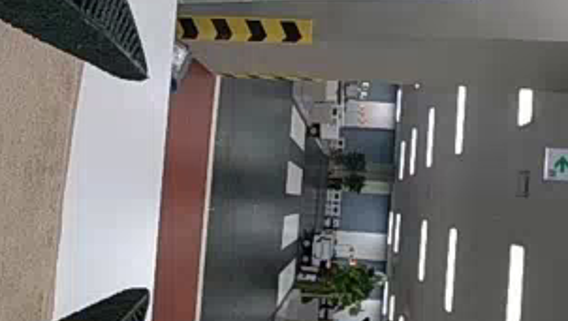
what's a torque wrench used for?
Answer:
it's used to tighten a bolt or nut to a specific torque.
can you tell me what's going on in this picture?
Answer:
it's a sideways view of a big indoor space with a grey and red floor, rows of ceiling lights, some green plants and a green arrow sign, with black ribbed gripper fingers at the edge.
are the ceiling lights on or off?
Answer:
they're on
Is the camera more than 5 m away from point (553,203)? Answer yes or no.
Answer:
no
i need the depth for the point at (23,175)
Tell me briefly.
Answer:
Roughly 0.33 m.
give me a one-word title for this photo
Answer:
indoors
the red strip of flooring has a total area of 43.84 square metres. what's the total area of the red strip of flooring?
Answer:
43.84 square metres
